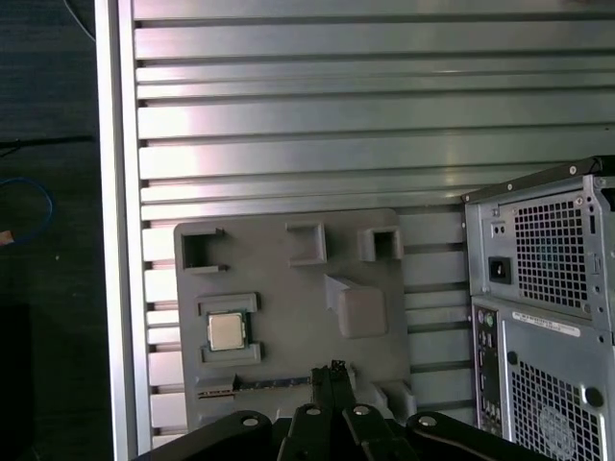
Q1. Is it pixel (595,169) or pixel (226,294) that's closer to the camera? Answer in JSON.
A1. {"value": "pixel (595,169)"}

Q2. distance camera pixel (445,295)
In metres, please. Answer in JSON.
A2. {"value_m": 0.384}

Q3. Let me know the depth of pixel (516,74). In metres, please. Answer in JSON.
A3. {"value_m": 0.398}

